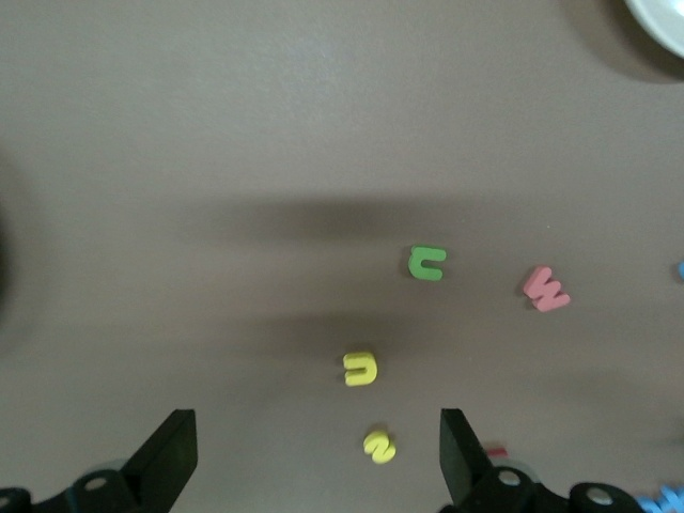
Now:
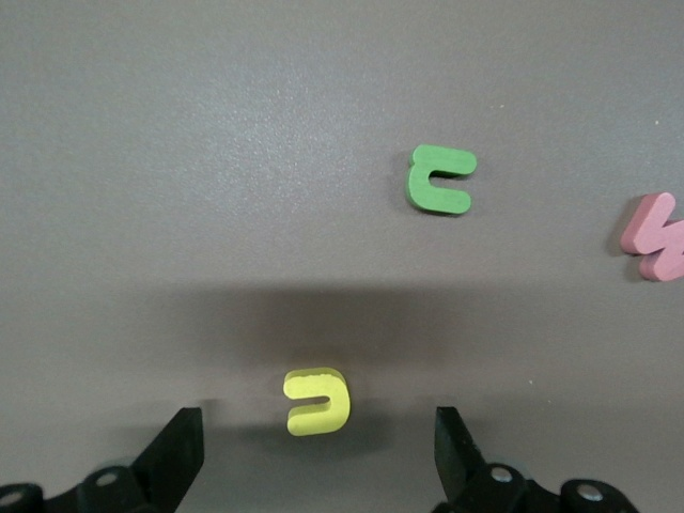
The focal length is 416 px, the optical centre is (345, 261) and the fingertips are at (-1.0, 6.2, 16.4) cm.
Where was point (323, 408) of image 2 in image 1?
[363, 373]
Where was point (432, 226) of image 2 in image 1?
[422, 286]
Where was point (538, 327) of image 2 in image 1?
[476, 332]
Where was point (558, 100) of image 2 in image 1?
[493, 218]
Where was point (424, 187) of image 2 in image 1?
[418, 268]
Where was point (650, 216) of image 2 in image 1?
[537, 279]
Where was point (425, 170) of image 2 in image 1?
[419, 259]
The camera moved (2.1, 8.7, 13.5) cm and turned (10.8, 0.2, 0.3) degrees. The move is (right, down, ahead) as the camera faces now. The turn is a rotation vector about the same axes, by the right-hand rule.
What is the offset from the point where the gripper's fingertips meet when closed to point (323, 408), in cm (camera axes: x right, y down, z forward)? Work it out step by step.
Same point in image 1: (363, 373)
Lens distortion: small
With the camera's turn undone = (363, 373) rotated by (-10.8, -0.2, -0.3) degrees = (364, 463)
Parallax in y = 463 - 408 = 55 px
Pixels from centre = 463 - 261 = 202 px
Depth = (focal length × move down - pixels from centre × move ahead) / parallax = (416 × 8.7 - 202 × 13.5) / 55 = (3619.2 - 2727) / 55 = 892.2 / 55 = 16.2 cm
Right of the camera = (x - centre x) × depth / focal length = (323 - 345) × 16.2 / 416 = -0.9 cm
Down from the camera = (y - centre y) × depth / focal length = (408 - 261) × 16.2 / 416 = 5.7 cm
From the fingertips = (right, down, depth) - fingertips = (-0.9, 5.7, 16.2) - (-1.0, 6.2, 16.4) = (0.1, -0.5, -0.2) cm
Would closing now pinch that exact spot? yes
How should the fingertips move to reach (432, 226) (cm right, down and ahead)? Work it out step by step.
Same point in image 1: (422, 286)
Lens distortion: small
With the camera's turn undone = (422, 286) rotated by (-10.8, -0.2, -0.3) degrees = (423, 366)
Parallax in y = 366 - 226 = 140 px
Pixels from centre = 366 - 261 = 105 px
Depth = (focal length × move down - pixels from centre × move ahead) / parallax = (416 × 8.7 - 105 × 13.5) / 140 = (3619.2 - 1417.5) / 140 = 2201.7 / 140 = 15.7 cm
Right of the camera = (x - centre x) × depth / focal length = (432 - 345) × 15.7 / 416 = 3.3 cm
Down from the camera = (y - centre y) × depth / focal length = (226 - 261) × 15.7 / 416 = -1.3 cm
From the fingertips = (right, down, depth) - fingertips = (3.3, -1.3, 15.7) - (-1.0, 6.2, 16.4) = (4.3, -7.5, -0.7) cm
Would closing now pinch that exact spot? no
